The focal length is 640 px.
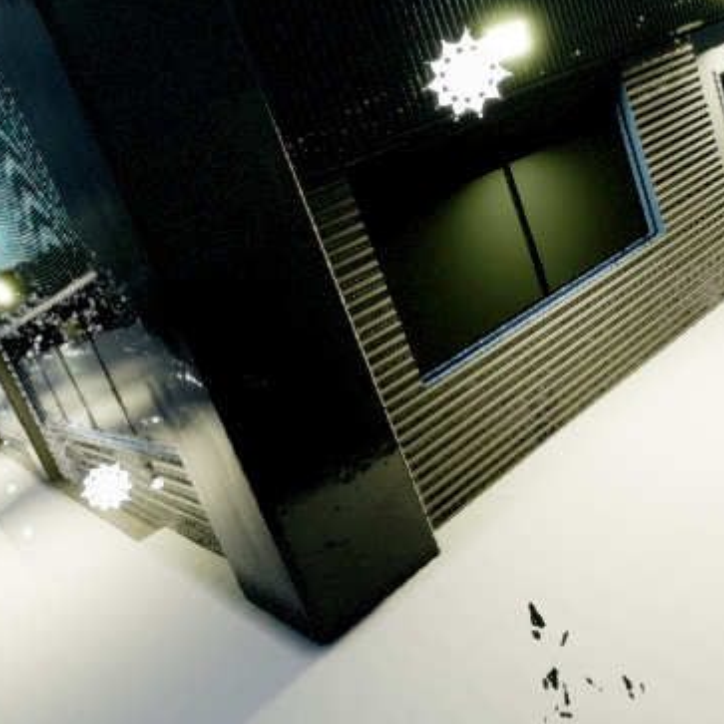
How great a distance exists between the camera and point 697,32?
6.62 metres

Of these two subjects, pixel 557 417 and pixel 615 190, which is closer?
pixel 557 417

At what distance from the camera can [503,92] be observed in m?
4.87

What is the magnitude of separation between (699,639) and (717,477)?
50.6 inches

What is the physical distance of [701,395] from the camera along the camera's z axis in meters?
4.91

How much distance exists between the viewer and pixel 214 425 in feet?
10.8

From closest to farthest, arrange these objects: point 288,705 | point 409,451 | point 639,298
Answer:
point 288,705, point 409,451, point 639,298

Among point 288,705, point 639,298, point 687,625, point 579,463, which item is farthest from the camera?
point 639,298

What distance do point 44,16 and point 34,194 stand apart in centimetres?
218

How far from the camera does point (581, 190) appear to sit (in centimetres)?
559

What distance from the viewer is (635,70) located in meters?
5.88

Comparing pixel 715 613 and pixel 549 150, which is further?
pixel 549 150

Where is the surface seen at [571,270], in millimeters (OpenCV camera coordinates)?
(1621, -727, 5472)

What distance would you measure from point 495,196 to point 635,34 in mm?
2217

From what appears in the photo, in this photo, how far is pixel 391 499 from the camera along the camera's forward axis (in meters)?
3.81

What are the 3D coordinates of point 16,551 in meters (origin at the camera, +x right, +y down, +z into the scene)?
(-4.29, 2.36, 7.31)

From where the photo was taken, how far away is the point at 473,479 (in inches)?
178

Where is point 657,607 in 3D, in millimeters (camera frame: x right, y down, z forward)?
(1283, 1100, 3079)

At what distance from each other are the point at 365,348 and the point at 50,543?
5.41m

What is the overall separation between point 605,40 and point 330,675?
17.3 feet

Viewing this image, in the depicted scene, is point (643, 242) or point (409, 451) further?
point (643, 242)

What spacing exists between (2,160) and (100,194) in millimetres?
2508

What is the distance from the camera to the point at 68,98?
2.89m
